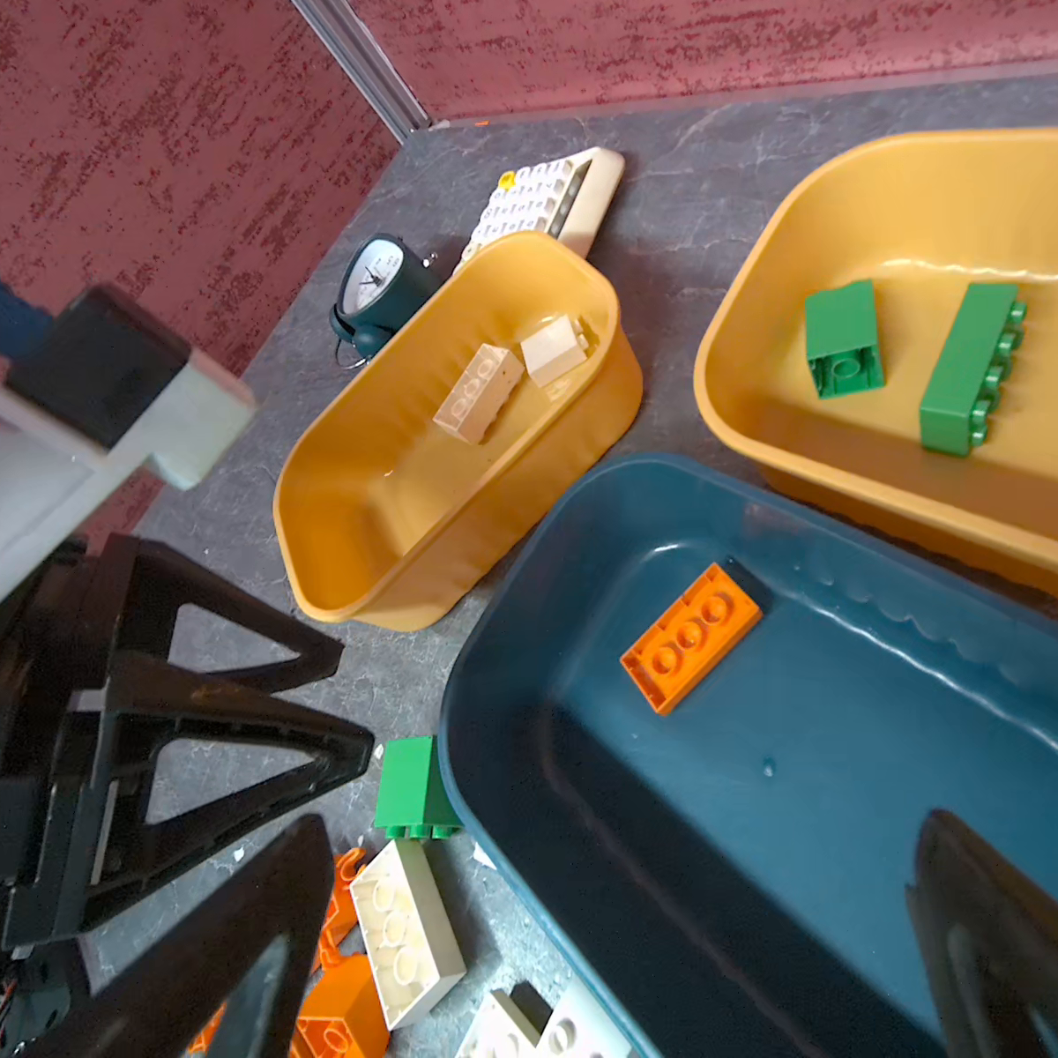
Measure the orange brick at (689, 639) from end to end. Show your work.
Actual size ≈ 6.5 cm
Edge pixels: (640, 690), (740, 588)
Apparent size = √((740 - 640)² + (690 - 588)²) = 143 px
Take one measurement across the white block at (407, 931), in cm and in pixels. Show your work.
Actual size ≈ 4.3 cm
Edge pixels: (364, 944), (448, 920)
Apparent size = √((448 - 364)² + (944 - 920)²) = 87 px
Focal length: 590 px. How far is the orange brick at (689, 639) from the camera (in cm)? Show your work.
Distance from the camera = focal length × actual size / apparent size = 590 × 6.5 / 143 = 26.8 cm
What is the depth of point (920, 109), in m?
0.359
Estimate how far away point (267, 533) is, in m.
0.502
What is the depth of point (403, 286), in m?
0.467
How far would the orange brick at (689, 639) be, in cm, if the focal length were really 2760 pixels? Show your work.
Distance from the camera = focal length × actual size / apparent size = 2760 × 6.5 / 143 = 125.5 cm
